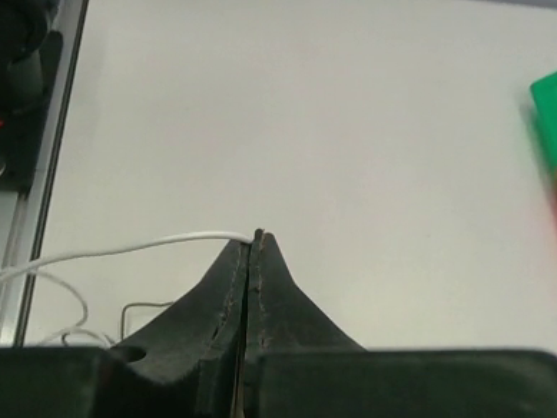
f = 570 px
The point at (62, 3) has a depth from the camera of 592 mm.
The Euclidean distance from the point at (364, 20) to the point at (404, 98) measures 138 mm.
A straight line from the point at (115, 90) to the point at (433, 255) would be 328 mm long.
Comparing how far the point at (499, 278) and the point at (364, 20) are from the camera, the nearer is the point at (499, 278).
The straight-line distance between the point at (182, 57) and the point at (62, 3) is 149 mm.
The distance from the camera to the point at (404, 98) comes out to 607 mm.
